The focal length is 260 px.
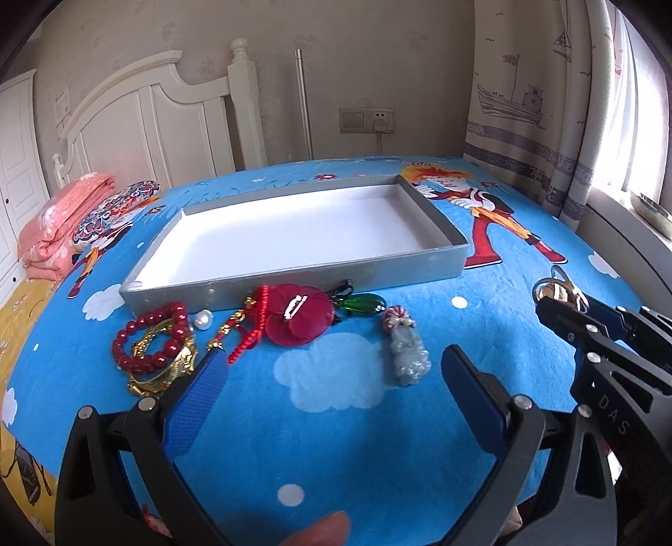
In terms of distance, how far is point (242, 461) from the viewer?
4.02 inches

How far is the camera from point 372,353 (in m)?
0.153

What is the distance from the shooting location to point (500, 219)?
28.0 cm

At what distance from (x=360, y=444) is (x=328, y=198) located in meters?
0.272

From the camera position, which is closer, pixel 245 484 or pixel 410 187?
pixel 245 484

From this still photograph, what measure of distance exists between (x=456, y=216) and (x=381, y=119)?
0.608 m

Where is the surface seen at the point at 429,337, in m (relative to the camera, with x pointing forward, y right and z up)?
(0.158, 0.062, -0.039)

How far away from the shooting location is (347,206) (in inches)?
11.98

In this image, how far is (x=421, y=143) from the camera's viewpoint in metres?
0.745

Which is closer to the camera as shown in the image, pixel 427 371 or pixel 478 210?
pixel 427 371

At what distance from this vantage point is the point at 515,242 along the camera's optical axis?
0.236 meters

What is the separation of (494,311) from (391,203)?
7.36 inches

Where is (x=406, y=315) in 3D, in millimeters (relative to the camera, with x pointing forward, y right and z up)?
(158, 45, -24)

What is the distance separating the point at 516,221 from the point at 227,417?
1.205ft

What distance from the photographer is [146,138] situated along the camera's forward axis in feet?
2.415

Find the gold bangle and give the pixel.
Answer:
[165, 374]

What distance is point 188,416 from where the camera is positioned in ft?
0.224

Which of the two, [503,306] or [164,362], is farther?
[503,306]
